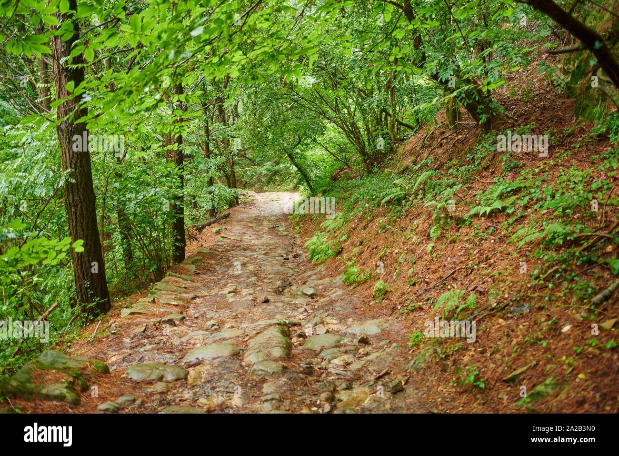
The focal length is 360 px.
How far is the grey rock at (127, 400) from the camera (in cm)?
351.4
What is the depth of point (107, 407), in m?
3.305
